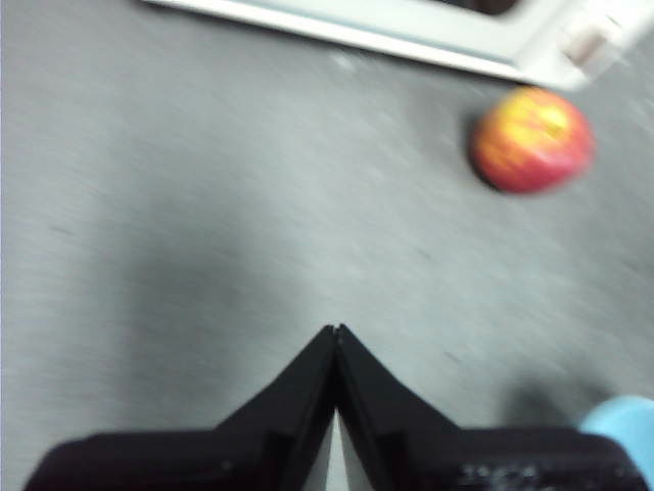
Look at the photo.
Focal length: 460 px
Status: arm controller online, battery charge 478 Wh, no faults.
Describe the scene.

A black gripper points over a mostly bare grey surface. A red and yellow apple sits toward the upper right, near the edge of a white object at the top. Part of a light blue object shows at the lower right.

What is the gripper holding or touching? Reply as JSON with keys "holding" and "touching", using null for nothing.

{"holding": null, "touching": null}

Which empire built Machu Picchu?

The Inca Empire

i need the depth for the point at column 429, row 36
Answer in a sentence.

Its depth is about 35.0 centimeters.

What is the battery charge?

478 Wh

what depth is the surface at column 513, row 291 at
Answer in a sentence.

The camera is 33.1 centimeters from the surface at column 513, row 291.

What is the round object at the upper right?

It is a red and yellow apple.

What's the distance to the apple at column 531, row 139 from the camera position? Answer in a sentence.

I'd estimate 32.2 centimeters.

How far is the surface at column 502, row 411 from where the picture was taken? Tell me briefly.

About 29.0 centimeters.

